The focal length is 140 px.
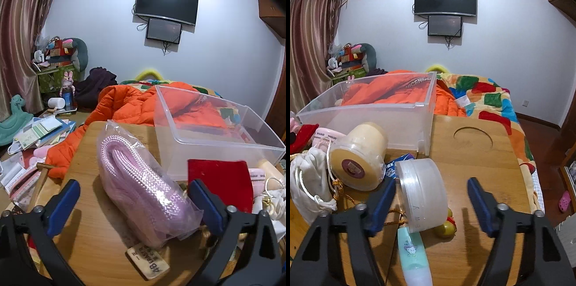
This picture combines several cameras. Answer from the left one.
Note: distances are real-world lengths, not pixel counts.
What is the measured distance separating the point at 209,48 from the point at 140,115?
1743 mm

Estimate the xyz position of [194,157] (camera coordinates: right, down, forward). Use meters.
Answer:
(0.056, 0.016, 0.139)

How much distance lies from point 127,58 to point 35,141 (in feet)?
4.865

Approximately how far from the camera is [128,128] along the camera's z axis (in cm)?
24.6

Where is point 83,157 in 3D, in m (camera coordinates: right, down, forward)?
(-0.087, 0.022, 0.182)

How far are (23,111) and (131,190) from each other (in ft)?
5.850

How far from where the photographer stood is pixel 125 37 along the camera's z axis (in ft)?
4.228

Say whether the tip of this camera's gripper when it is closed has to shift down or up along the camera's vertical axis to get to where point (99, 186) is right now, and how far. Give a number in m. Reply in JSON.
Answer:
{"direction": "down", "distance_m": 0.019}

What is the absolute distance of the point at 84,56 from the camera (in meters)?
1.337

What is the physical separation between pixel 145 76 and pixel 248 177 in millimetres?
1735

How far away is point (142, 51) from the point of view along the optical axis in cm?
140.4

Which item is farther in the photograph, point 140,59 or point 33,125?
point 140,59

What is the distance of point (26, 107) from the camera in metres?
1.180

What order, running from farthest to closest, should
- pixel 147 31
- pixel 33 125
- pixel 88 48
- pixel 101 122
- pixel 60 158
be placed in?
pixel 88 48, pixel 147 31, pixel 33 125, pixel 60 158, pixel 101 122

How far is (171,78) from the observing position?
161.2cm

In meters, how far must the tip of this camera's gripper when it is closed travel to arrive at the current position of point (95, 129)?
0.140

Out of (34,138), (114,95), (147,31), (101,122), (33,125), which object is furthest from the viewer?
(147,31)

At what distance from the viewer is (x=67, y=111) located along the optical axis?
31.38 inches

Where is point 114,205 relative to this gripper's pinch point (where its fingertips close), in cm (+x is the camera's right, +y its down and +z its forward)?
(-2.4, 3.7, 0.7)

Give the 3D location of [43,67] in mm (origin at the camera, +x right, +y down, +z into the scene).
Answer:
(-1178, -919, 1110)

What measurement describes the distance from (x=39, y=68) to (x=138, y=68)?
4.200 feet

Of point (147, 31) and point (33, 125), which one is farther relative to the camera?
point (147, 31)

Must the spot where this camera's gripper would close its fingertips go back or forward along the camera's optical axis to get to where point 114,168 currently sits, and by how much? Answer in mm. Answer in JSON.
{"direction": "back", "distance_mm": 25}

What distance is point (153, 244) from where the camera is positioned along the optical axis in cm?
9.1

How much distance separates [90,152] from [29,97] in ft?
5.731

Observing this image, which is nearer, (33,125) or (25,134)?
(25,134)

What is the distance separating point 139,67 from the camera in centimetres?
154.2
